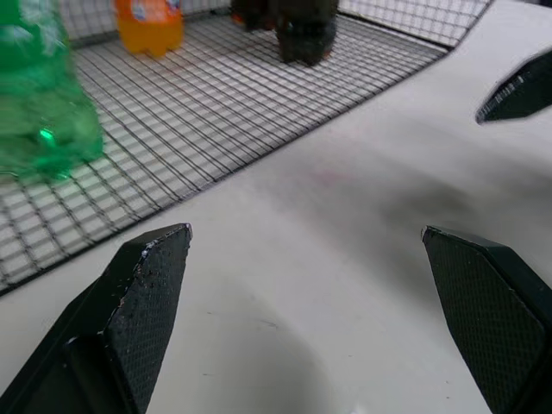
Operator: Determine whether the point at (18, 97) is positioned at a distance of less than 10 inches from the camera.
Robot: Yep
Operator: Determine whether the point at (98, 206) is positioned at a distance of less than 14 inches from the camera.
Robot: Yep
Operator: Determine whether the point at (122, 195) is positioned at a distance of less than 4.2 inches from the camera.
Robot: Nope
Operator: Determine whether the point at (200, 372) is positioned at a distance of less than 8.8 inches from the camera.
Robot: Yep
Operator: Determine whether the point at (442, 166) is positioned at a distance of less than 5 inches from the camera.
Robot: Nope
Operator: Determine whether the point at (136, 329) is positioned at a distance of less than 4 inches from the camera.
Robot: Yep
